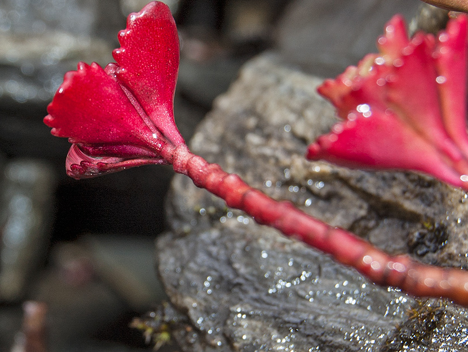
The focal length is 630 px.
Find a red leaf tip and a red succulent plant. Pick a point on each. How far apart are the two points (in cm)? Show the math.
Red leaf tip: pixel (405, 106), depth: about 6.7 cm
Red succulent plant: pixel (123, 100), depth: about 7.7 cm
Difference in the image plane: about 3.3 cm
Depth difference = 7.7 - 6.7 = 1.0 cm
Distance = sqrt(difference in the image plane^2 + depth difference^2) = sqrt(3.3^2 + 1.0^2) = 3.4 cm
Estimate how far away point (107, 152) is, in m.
0.079
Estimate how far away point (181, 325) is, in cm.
10.6
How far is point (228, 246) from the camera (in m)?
0.111
